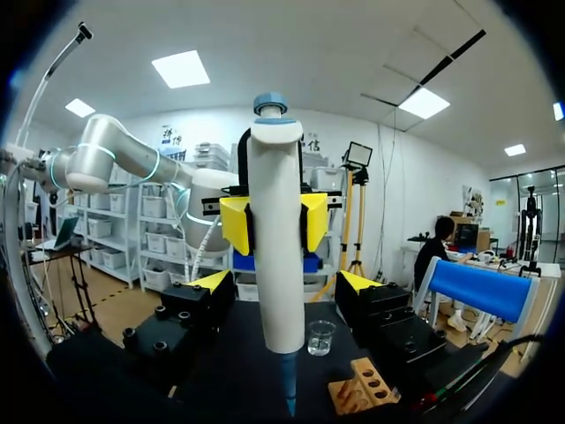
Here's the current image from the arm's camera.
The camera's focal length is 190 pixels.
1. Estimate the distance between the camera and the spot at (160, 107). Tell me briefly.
7.0 ft from the camera.
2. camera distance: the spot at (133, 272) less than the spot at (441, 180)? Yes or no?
Yes
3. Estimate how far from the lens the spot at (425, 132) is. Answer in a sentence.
It's 7.8 ft away.
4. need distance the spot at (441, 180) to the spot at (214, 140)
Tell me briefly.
Roughly 13.1 ft in a straight line.
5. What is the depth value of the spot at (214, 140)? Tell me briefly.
Roughly 7.7 ft.
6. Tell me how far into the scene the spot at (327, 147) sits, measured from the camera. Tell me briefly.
About 8.0 ft from the camera.
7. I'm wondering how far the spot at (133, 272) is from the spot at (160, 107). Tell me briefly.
8.2 ft
